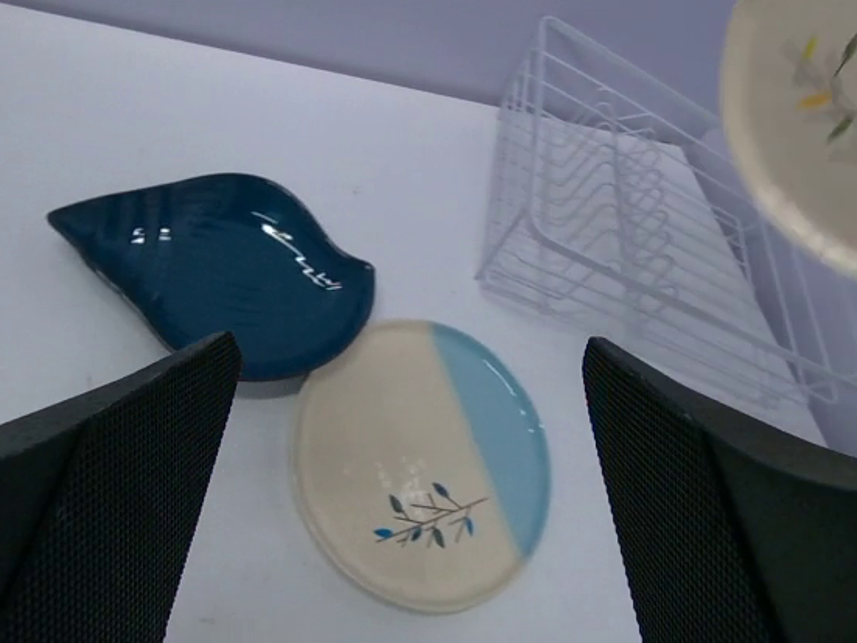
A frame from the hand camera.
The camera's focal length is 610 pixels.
**Question:** Which is closest to the camera between the rack and the dark blue leaf-shaped dish?
**Answer:** the dark blue leaf-shaped dish

**Question:** Grasp planning: width of the dark blue leaf-shaped dish in centimeters? A rough figure will do.
**Answer:** 17 cm

